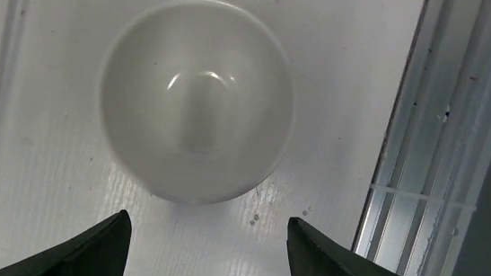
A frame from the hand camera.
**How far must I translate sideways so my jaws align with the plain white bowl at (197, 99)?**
Left 0.6 inches.

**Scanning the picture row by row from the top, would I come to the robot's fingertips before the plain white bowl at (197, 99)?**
No.

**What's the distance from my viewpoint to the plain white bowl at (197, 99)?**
10.3 inches.

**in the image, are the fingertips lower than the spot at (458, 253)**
No.

